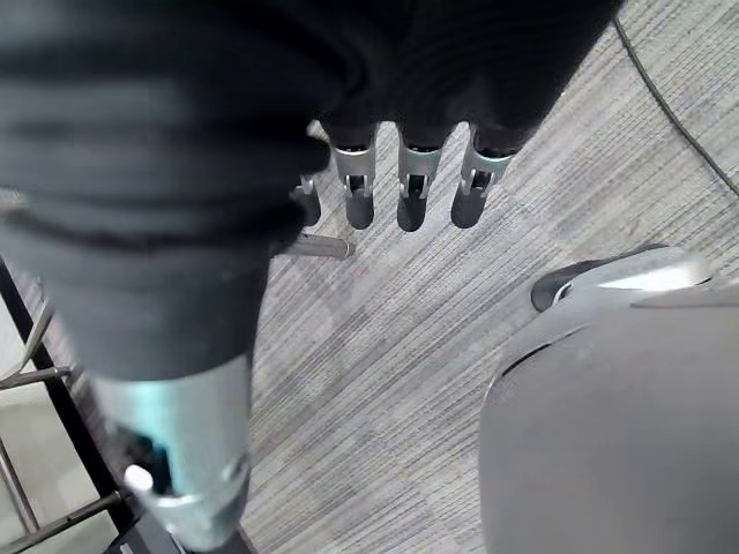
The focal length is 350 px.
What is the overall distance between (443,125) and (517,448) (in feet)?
0.49

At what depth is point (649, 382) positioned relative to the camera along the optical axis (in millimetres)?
133

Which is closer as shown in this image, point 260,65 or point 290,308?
point 260,65

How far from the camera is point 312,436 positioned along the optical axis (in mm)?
757

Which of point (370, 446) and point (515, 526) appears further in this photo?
point (370, 446)

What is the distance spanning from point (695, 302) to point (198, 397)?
21.2 cm

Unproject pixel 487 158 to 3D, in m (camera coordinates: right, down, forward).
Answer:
(0.044, -0.045, 0.119)

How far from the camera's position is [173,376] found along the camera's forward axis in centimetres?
6.3

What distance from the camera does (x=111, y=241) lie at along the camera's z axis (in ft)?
0.16

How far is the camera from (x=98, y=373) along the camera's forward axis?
62 mm

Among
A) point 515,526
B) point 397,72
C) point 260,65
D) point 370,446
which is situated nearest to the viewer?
point 260,65

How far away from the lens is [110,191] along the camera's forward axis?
0.04 metres

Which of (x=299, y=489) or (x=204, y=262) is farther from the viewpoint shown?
(x=299, y=489)

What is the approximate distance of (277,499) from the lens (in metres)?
0.81

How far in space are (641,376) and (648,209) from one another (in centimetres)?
47.2

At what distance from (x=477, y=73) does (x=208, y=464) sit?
0.10 meters

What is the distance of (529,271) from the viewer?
55.0 centimetres

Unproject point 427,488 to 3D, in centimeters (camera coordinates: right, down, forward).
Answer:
(12.5, 36.8, 64.6)

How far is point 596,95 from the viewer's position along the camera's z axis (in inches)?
19.56

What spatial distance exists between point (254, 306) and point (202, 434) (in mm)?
28

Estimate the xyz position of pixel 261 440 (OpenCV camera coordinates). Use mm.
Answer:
(-234, 355, 824)

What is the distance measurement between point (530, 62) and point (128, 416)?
10.2 centimetres

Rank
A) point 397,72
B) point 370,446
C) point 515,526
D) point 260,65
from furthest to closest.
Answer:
point 370,446 > point 515,526 > point 397,72 > point 260,65
